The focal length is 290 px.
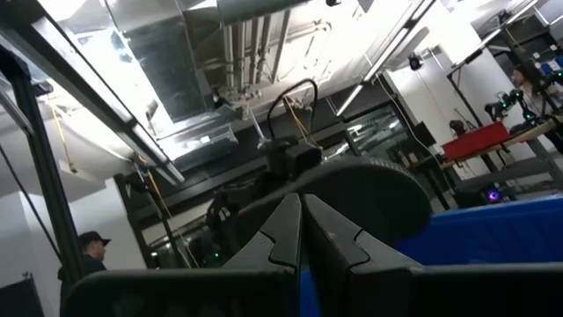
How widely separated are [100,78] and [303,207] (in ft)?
6.548

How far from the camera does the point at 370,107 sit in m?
5.631

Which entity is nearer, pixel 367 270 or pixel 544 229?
pixel 367 270

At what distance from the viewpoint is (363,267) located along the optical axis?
0.058 metres

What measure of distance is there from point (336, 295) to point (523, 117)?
4480mm

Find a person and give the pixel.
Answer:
(88, 251)

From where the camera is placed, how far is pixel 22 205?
3.553 metres

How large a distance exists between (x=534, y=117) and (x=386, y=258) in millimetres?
4452

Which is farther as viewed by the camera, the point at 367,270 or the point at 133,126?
the point at 133,126

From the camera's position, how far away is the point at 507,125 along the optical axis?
11.440 ft

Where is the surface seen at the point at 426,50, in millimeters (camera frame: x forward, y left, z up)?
(5364, -2759, 2012)

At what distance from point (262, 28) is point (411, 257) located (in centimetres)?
323.6

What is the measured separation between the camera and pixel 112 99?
1.860 metres

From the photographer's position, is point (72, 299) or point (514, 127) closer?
point (72, 299)

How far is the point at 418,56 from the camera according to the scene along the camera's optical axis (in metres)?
5.387

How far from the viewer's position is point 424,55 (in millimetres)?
5391

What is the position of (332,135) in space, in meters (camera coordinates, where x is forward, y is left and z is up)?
(5.565, -1.019, 0.424)

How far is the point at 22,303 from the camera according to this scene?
3135 mm
